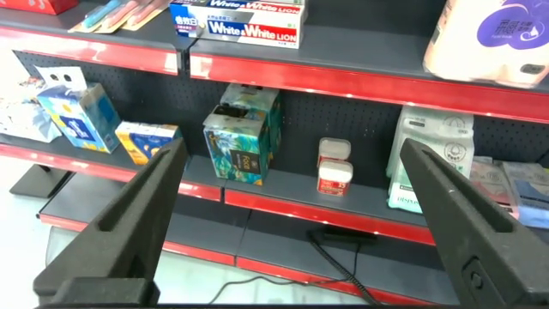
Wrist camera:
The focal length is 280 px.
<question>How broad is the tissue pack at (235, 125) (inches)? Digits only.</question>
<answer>5.9</answer>
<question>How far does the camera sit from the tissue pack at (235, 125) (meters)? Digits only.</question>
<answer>0.622</answer>
